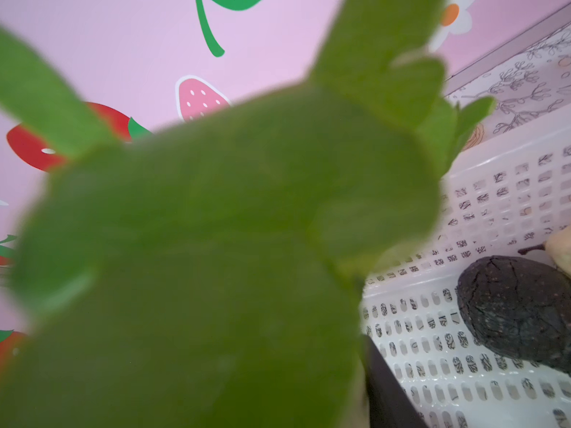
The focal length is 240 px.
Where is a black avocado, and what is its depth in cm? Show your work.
Location: (530, 316)
Edge pixels: (521, 360), (548, 265)
Apparent size = sqrt((548 - 521)**2 + (360 - 265)**2) = 99 px
Real size ~ 5.6 cm
Depth = focal length * real size / apparent size = 240 * 5.6 / 99 = 13.6 cm
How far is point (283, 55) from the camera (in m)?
0.264
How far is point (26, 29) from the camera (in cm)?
22.2
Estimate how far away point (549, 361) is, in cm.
13.9
